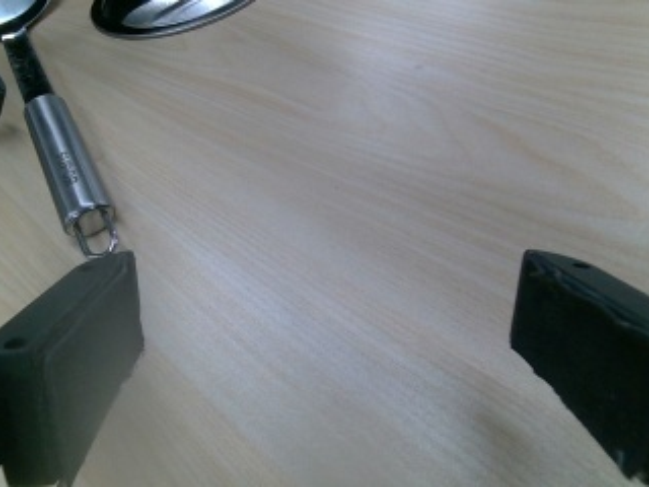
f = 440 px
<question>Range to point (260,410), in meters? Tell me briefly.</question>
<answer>Along the camera's viewing axis, point (260,410) is 0.130 meters out.</answer>
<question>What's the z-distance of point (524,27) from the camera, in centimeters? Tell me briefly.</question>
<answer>From the lens, point (524,27) is about 22.1 centimeters away.</answer>
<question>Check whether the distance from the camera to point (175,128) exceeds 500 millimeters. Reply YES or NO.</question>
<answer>NO</answer>
